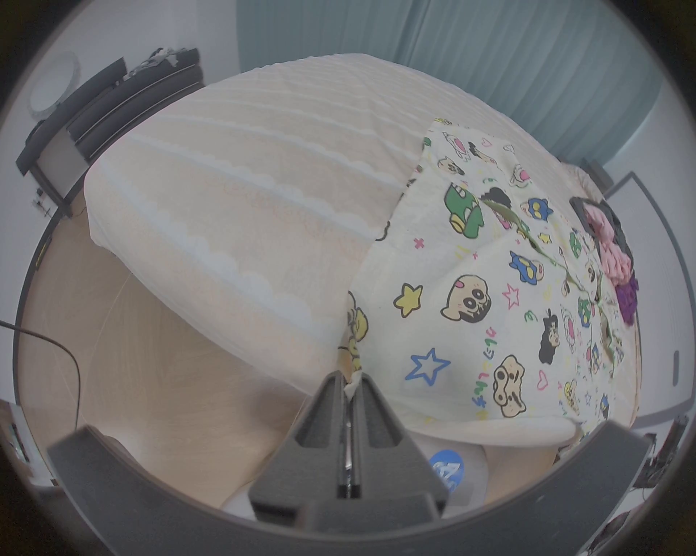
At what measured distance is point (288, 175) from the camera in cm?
15.5

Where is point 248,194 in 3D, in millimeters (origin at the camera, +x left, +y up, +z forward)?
(84, 71, 141)

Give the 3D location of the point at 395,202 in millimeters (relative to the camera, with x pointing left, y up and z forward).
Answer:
(-43, 68, 159)

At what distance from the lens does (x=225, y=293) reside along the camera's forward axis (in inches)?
4.44

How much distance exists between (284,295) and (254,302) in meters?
0.02

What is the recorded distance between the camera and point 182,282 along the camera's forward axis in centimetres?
11.6

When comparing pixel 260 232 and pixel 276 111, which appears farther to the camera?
pixel 276 111

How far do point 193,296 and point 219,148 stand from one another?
0.570 ft

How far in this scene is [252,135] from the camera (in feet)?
0.58

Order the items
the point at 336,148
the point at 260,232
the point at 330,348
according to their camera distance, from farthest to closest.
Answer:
the point at 336,148
the point at 260,232
the point at 330,348

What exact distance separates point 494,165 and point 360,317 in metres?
0.30

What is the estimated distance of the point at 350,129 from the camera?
0.21m

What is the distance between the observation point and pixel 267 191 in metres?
0.14

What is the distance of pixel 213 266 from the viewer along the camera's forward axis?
11.6 cm

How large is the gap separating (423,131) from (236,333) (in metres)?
0.36

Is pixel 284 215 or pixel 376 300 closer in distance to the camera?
pixel 376 300

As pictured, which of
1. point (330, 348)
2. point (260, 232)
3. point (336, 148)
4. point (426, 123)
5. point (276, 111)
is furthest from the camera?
point (426, 123)

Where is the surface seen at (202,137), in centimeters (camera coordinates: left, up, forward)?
(19.1, 18.6, 17.1)

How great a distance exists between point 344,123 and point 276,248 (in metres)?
0.22

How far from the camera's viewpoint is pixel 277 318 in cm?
11.1

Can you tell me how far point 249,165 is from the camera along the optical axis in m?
0.15

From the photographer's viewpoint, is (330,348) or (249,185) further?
(249,185)

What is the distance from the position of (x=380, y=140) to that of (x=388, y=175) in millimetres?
77
